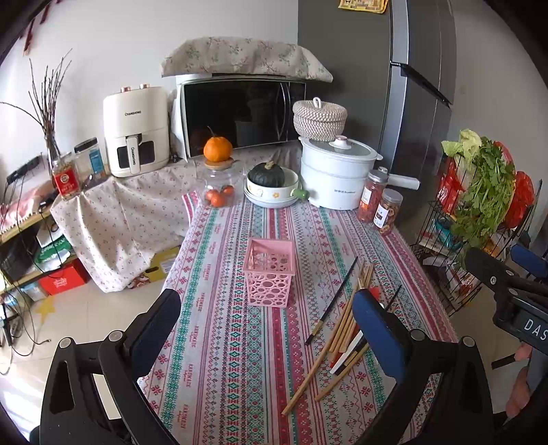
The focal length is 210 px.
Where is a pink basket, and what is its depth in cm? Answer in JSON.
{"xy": [271, 283], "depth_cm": 32.0}
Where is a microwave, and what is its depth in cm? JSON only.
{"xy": [250, 110], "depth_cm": 62.4}
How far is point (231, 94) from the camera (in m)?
0.556
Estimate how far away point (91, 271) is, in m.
0.598
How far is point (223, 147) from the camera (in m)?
0.532
